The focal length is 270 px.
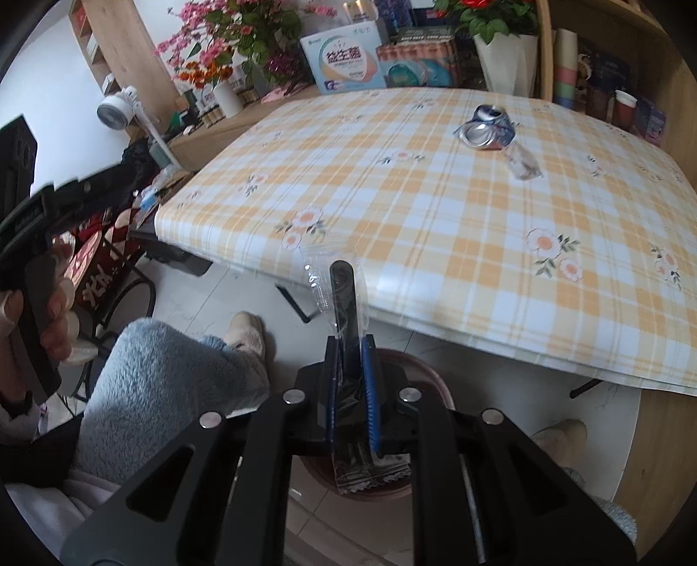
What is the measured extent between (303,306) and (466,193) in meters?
0.663

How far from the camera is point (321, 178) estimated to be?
0.364 meters

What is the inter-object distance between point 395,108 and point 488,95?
0.236m

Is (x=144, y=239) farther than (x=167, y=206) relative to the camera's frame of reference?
Yes

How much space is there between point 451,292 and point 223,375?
0.401m

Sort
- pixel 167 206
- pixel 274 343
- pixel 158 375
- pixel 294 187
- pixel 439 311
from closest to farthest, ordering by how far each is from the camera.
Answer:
pixel 439 311
pixel 158 375
pixel 294 187
pixel 167 206
pixel 274 343

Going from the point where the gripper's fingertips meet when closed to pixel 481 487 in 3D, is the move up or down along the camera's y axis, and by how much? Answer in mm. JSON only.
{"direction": "down", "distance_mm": 19}

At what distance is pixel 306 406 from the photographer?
0.075 m

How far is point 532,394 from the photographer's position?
51.7 centimetres

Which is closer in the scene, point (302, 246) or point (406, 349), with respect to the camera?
point (302, 246)

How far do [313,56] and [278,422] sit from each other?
96.7cm

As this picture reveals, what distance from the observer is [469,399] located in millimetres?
568

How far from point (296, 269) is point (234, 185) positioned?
26.8cm

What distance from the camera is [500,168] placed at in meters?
0.286

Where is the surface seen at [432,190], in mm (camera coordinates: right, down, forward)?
(96, -103, 289)

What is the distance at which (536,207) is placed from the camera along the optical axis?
9.31 inches

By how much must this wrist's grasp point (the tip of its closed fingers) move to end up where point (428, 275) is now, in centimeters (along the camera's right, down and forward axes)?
(6.8, -4.0, 9.9)

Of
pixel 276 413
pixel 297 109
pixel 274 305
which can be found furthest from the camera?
pixel 274 305

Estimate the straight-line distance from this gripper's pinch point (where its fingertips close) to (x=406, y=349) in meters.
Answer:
0.601

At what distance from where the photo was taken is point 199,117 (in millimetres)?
1337

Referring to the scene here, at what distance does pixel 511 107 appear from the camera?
15.27 inches

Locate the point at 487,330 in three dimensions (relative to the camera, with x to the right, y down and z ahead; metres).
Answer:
(0.113, 0.041, 0.196)

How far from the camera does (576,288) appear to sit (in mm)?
175

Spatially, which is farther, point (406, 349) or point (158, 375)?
point (406, 349)

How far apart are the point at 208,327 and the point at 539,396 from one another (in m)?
1.104

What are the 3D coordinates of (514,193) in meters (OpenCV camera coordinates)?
(0.190, -0.099, 0.256)

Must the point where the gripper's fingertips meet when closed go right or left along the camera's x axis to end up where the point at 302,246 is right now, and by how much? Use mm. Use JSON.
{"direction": "left", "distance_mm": 51}
